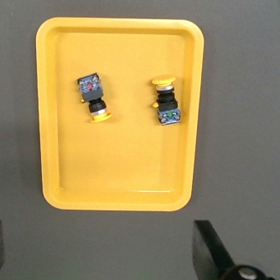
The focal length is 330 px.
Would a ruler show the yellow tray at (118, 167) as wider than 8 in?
yes
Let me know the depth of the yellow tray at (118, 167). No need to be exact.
The yellow tray at (118, 167) sits about 0.60 m away.
